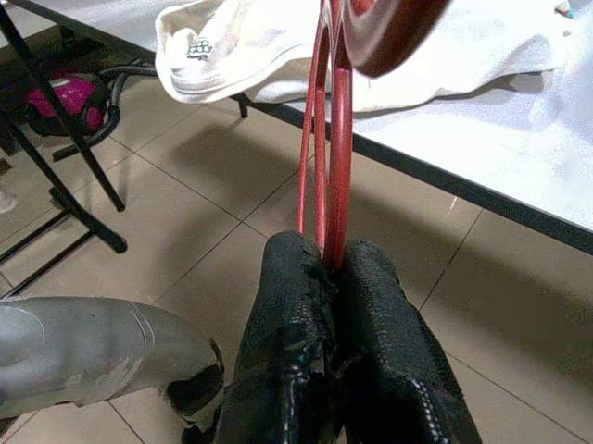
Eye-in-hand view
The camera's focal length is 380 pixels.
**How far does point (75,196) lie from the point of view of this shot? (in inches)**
Approximately 51.3 inches.

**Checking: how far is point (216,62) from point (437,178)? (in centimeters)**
Estimated: 18.1 centimeters.

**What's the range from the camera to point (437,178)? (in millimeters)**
Depth: 239 millimeters.

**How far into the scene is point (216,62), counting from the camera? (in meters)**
Its depth is about 0.281 meters.

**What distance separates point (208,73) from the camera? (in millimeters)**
Point (208,73) sits about 279 millimeters away.

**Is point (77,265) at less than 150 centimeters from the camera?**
Yes

